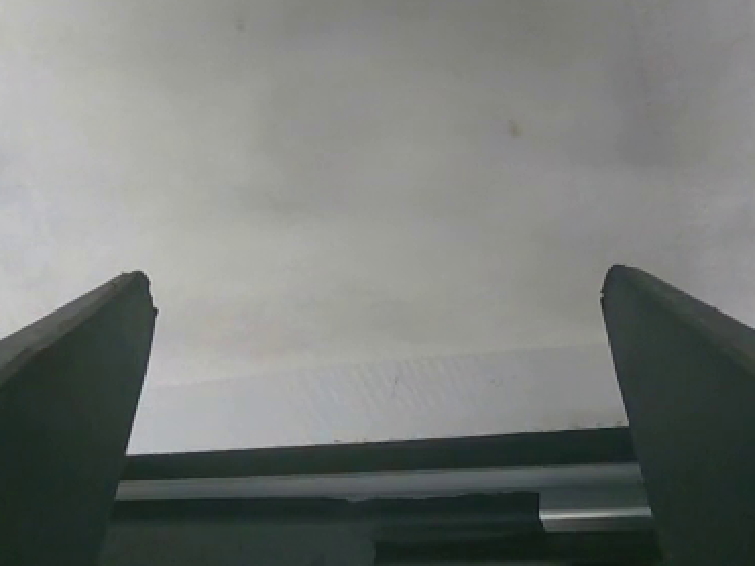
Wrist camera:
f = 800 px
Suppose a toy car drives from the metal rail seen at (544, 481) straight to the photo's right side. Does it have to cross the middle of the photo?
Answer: No.
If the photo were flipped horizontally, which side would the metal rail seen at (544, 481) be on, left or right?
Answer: Left.
